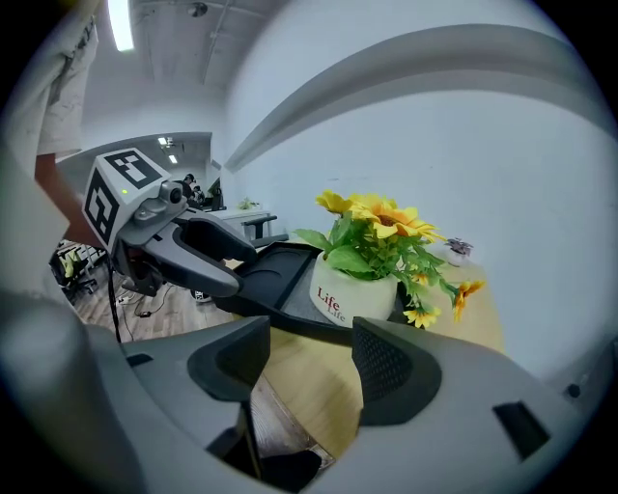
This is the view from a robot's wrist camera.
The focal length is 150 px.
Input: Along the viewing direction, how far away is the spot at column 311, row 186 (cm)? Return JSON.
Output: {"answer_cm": 88.8}
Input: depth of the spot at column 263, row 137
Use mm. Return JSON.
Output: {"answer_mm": 1185}
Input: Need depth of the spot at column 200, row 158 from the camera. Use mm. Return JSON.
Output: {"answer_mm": 5026}
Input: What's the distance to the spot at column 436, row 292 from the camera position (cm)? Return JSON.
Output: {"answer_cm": 24.7}
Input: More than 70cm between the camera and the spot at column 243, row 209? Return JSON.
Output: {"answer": true}
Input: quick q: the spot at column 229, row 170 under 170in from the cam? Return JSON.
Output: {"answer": true}
